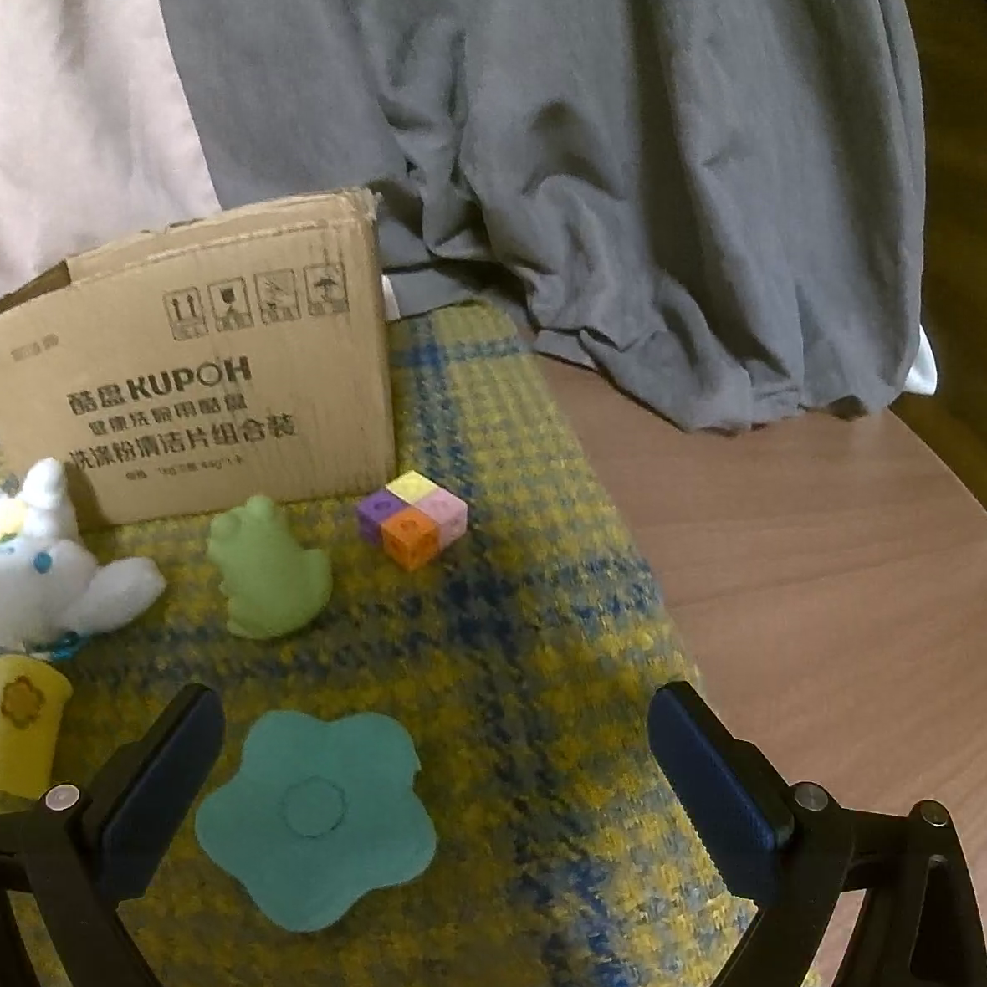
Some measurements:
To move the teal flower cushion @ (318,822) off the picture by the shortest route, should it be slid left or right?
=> Left
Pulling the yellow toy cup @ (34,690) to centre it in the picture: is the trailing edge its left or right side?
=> Left
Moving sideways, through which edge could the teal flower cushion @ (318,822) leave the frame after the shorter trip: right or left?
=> Left
